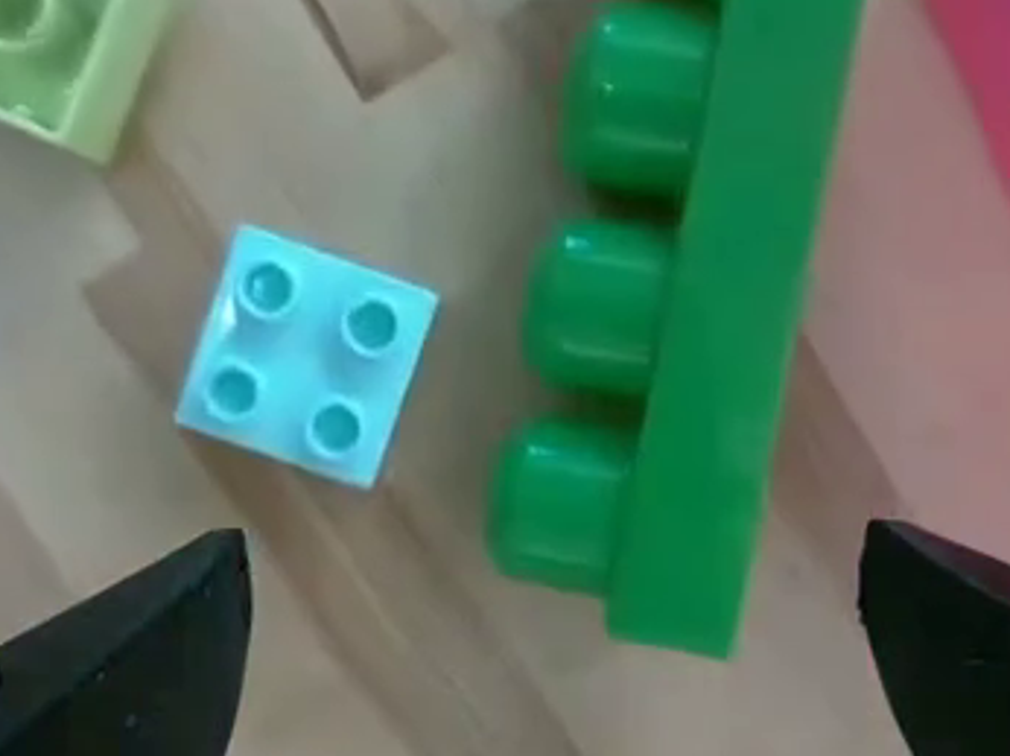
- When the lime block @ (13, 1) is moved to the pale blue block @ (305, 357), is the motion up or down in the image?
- Down
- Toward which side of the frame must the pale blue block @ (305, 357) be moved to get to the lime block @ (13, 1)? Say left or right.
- Left
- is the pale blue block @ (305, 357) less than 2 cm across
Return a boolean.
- False
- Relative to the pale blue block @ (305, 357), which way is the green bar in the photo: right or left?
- Right
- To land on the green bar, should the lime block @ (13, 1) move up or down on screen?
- Down
